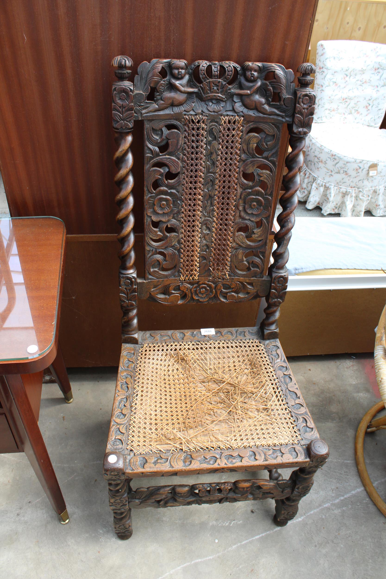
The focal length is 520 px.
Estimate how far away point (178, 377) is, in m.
1.43
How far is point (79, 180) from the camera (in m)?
1.47
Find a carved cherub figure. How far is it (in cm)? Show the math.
Location: (174, 87)
Edge pixels: (161, 110), (187, 62)
Apparent size = √((187 - 161)² + (110 - 62)²) = 55 px
Physical size ≈ 13.0 cm
Distance from the camera = focal length × physical size / apparent size = 520 × 13.0 / 55 = 122.9 cm
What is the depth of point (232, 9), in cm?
126.4
